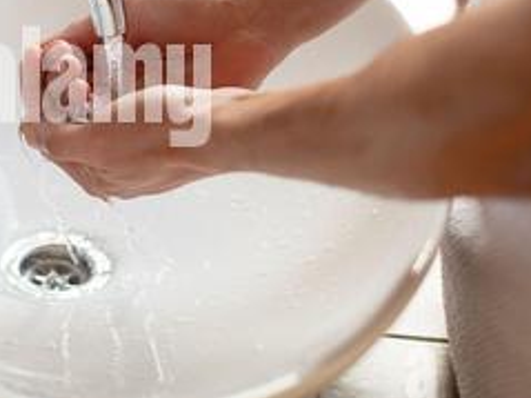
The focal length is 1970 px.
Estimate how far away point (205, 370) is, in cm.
109.6
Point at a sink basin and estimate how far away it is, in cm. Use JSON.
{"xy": [136, 261], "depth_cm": 124.7}
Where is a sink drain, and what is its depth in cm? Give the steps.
Location: (56, 265)
Endpoints: (3, 263), (109, 267)
Size in the image = sqrt((109 - 3)**2 + (267 - 263)**2) = 106 px
True size ~ 6.7 cm
Distance = focal length * true size / size in the image = 1970 * 6.7 / 106 = 124.5 cm
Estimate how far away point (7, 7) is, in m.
1.38
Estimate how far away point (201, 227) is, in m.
1.27
